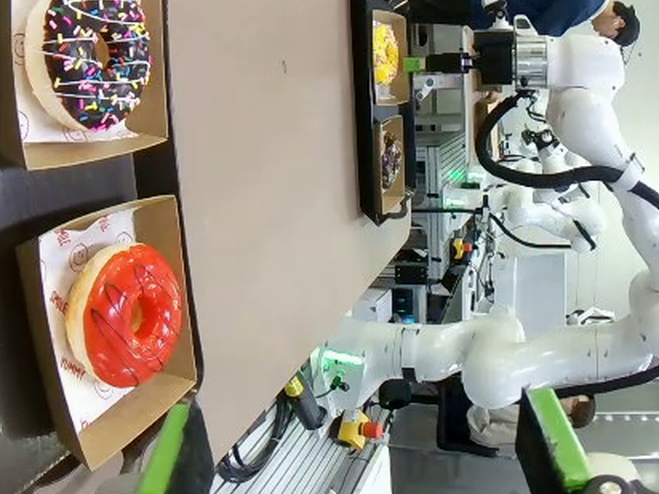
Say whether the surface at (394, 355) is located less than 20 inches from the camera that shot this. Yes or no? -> No.
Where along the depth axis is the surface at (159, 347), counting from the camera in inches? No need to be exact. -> 15 inches.
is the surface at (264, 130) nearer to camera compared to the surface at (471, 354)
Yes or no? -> Yes.
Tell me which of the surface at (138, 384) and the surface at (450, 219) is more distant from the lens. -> The surface at (450, 219).
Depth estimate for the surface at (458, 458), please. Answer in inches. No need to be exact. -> 147 inches.
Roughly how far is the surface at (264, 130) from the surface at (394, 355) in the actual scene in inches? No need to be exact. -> 25 inches.
